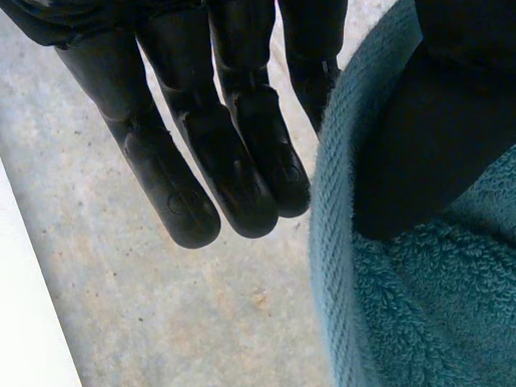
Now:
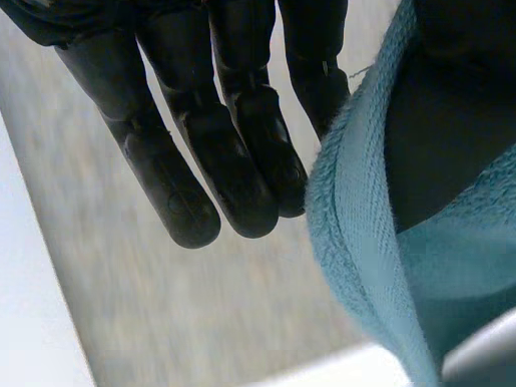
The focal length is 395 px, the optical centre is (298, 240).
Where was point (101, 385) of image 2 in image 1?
out of view
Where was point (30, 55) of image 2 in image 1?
[86, 287]
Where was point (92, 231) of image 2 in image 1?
out of view
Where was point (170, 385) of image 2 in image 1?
out of view
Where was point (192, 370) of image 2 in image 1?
out of view
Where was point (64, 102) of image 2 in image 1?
[114, 320]
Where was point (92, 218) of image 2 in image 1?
out of view
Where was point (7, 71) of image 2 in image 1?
[69, 303]
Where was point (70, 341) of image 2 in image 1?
out of view
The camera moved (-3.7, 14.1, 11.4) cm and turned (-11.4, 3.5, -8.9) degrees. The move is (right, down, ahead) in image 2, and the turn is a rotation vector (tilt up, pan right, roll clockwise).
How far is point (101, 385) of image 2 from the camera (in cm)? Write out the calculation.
In image 1: out of view, so can't triangulate
Depth ≈ 52.5 cm
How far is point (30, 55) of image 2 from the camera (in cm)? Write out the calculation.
In image 1: (86, 287)
Lens distortion: small
Without the rotation = (86, 287) rotated by (11.4, -3.5, 8.9) degrees = (54, 172)
Shift in y = 172 - 55 = 117 px
Pixels from centre = 172 - 240 = -68 px
Depth = (focal length * move down - pixels from centre * move ahead) / shift = (395 * 14.1 - (-68) * 11.4) / 117 = (5569.5 - (-775.2)) / 117 = 6344.7 / 117 = 54.2 cm
